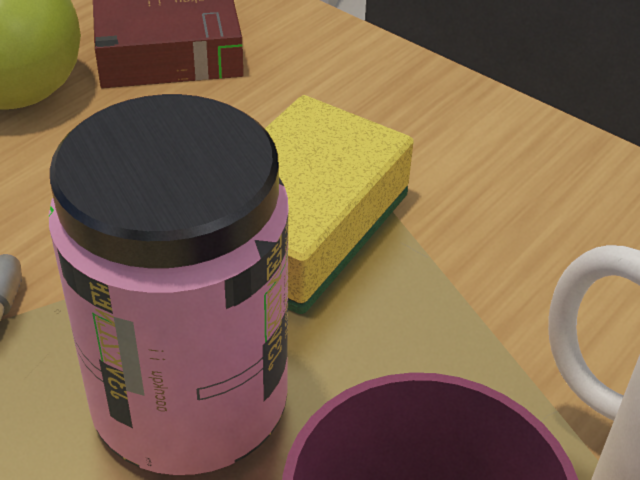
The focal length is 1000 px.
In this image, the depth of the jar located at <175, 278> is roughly 29cm.
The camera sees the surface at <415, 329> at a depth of 42cm.
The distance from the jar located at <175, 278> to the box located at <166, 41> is 26cm.
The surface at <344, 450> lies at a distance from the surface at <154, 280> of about 8cm.
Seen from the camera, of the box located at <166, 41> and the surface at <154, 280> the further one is the box located at <166, 41>.
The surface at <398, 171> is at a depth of 46cm.
